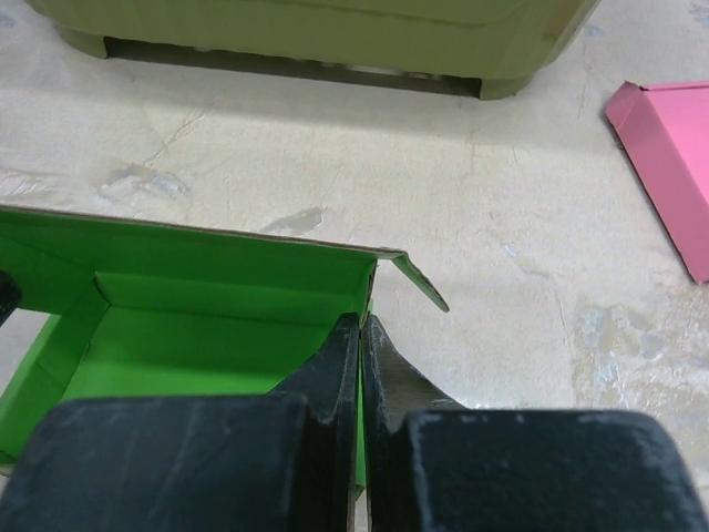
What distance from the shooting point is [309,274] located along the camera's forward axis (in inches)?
6.72

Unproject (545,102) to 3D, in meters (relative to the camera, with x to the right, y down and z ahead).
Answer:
(0.123, -0.115, 0.292)

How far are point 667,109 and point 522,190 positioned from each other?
104 millimetres

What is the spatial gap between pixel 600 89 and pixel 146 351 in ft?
1.089

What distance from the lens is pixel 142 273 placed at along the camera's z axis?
0.621 feet

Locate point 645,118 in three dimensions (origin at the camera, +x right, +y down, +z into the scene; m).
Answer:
(0.175, -0.096, 0.267)

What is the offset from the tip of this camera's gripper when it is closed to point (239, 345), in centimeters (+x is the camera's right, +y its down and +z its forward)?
(-5.7, 1.7, 5.7)

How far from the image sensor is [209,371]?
20.1 cm

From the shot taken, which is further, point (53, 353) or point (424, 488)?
point (53, 353)

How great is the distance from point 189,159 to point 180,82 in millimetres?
59

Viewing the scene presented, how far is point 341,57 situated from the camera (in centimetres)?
24.9

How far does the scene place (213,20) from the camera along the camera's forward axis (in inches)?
8.99

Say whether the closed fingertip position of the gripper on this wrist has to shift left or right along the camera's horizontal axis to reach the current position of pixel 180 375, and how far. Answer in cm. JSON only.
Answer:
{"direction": "left", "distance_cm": 8.3}

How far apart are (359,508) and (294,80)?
0.251 m

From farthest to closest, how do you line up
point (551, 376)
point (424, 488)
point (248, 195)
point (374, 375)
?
1. point (248, 195)
2. point (551, 376)
3. point (374, 375)
4. point (424, 488)

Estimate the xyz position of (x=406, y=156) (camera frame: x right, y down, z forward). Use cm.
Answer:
(2.6, -7.0, 26.2)

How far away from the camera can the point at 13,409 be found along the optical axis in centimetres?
16.5

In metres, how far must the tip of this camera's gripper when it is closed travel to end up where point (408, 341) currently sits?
0.073

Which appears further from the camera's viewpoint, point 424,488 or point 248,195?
point 248,195

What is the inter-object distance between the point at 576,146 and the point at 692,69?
0.450ft

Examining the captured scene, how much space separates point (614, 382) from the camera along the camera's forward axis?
0.219 m

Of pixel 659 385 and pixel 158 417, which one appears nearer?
pixel 158 417

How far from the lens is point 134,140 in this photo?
246 mm

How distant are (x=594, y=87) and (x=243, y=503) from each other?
355 mm

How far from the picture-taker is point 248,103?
0.265 metres

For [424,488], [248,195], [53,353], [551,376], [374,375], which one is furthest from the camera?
[248,195]

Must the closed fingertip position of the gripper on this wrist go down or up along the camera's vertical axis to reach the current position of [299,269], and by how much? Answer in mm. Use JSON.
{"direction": "up", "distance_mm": 19}
